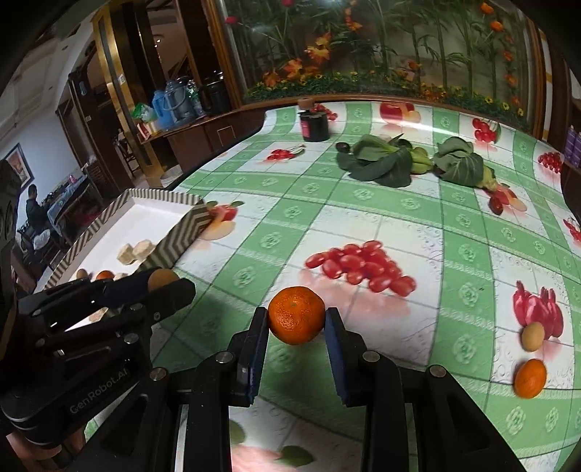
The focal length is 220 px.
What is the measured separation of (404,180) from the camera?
26.6cm

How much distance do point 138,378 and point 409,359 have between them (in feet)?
0.509

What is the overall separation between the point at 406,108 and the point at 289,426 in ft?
1.771

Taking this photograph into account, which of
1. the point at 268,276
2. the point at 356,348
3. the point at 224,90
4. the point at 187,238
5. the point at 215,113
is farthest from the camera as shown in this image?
the point at 215,113

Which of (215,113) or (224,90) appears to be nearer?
(224,90)

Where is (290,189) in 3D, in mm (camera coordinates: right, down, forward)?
(-2, -92, 290)

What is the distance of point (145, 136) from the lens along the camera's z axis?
142.0 centimetres

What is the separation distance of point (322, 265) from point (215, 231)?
0.142 m

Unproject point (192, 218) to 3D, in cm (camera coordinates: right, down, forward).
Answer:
(-11.8, -4.7, 24.4)

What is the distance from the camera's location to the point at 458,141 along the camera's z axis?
0.248 metres

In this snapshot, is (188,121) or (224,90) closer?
(224,90)

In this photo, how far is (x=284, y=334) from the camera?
11.4 cm

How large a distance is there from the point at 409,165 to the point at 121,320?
34.3cm

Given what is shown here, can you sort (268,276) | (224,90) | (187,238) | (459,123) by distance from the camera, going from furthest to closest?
(224,90) > (459,123) > (187,238) > (268,276)

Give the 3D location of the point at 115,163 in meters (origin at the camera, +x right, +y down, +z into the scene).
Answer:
(-2.837, -1.526, 2.509)

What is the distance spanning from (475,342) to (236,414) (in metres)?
0.180

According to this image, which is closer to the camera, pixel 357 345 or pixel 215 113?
pixel 357 345

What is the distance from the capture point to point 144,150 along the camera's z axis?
1628 mm

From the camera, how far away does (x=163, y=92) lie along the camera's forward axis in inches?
43.44

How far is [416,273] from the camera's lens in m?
0.170

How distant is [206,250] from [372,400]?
22.7 cm

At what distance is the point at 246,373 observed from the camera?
7.3 centimetres

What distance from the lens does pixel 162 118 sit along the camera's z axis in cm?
123.2
